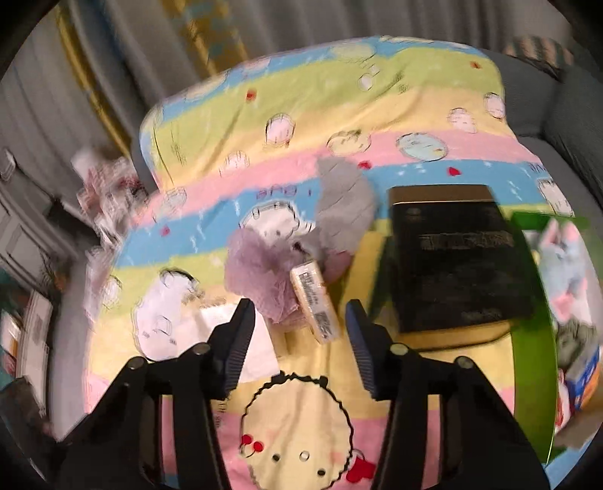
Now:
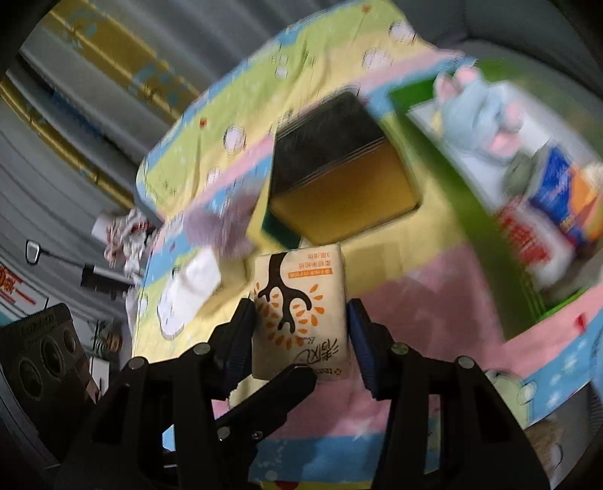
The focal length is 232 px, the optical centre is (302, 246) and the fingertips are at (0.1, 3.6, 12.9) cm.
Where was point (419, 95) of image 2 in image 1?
[532, 223]
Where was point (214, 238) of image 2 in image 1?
[265, 289]
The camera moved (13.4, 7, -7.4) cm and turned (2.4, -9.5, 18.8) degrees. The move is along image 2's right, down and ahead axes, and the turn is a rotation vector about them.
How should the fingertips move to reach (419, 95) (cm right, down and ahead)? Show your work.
Match in image 1: (532, 223)
Lens distortion: too large to triangulate
Depth ≈ 20.7 cm
Right of the camera ≈ 14.0 cm
Down from the camera ≈ -18.1 cm
Offset = (right, down, depth) - fingertips = (14.0, -18.1, 20.7) - (0.1, 3.6, 12.9) = (13.9, -21.7, 7.8) cm
If I closed now, would that point be between the fingertips? no
